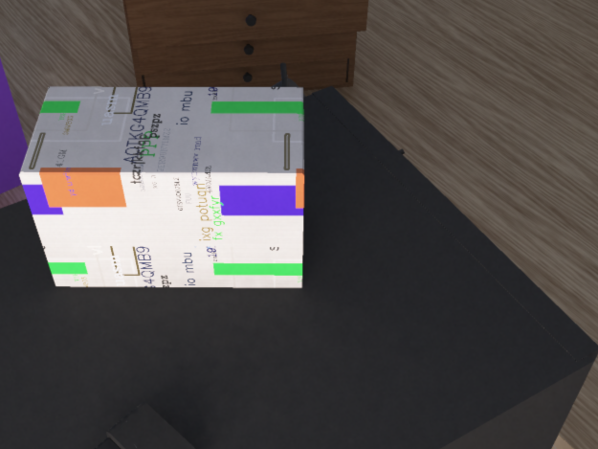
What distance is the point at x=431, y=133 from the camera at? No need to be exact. 236 cm
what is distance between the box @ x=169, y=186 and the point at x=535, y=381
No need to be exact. 18 cm
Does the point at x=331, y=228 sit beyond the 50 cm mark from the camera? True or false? False
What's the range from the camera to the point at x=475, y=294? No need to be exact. 40 cm
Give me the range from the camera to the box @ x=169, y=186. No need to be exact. 35 cm
